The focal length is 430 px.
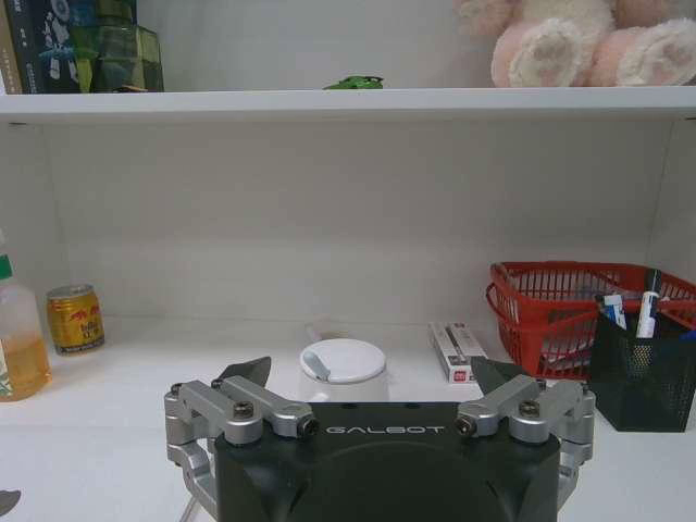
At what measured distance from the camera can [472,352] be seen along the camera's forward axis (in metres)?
0.581

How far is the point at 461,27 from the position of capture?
50.4 cm

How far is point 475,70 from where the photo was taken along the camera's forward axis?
24.18 inches

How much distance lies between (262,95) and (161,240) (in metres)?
0.401

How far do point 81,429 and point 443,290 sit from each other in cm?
52.4

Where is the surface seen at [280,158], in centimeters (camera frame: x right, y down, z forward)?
(-10.9, -17.0, 66.7)

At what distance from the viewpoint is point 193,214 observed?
70.3 cm

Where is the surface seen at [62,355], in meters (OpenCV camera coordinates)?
(-0.419, 0.128, 0.620)

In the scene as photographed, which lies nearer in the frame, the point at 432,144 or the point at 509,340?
the point at 509,340

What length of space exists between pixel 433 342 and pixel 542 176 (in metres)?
0.300

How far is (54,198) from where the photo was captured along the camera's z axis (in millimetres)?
708

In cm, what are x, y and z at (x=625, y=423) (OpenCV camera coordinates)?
(29.3, 16.6, 45.3)

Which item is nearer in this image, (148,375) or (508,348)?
(148,375)

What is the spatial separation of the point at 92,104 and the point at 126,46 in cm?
13.8

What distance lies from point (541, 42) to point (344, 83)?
0.682 ft

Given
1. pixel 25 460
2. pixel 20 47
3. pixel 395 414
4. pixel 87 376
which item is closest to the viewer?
pixel 395 414

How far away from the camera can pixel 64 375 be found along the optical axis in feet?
1.872

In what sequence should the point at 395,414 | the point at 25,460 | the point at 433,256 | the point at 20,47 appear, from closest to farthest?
the point at 395,414, the point at 25,460, the point at 20,47, the point at 433,256

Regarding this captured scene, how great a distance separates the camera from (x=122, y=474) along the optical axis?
381 millimetres

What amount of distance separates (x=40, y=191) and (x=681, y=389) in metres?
0.906

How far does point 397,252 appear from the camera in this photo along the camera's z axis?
0.696 meters

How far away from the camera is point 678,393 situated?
442 millimetres

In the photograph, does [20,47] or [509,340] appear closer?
[20,47]
